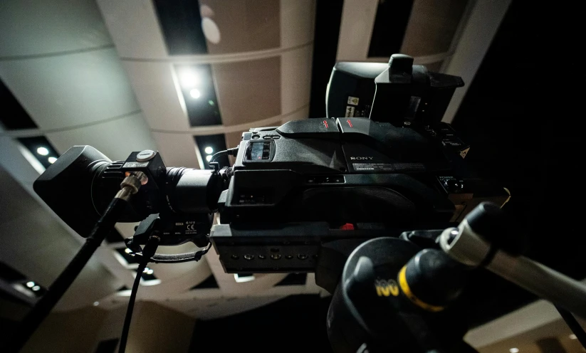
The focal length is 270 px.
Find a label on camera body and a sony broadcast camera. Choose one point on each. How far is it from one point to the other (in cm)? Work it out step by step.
Label on camera body: pixel (389, 167), depth ≈ 35.2 cm
Sony broadcast camera: pixel (301, 175), depth ≈ 34.3 cm
Difference across the image ≈ 11.6 cm
Depth difference = 35.2 - 34.3 = 0.9 cm
Total distance = √(difference across the image² + depth difference²) = √(11.6² + 0.9²) = 11.6 cm
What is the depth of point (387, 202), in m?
0.335
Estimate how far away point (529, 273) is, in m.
0.211
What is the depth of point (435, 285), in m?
0.213
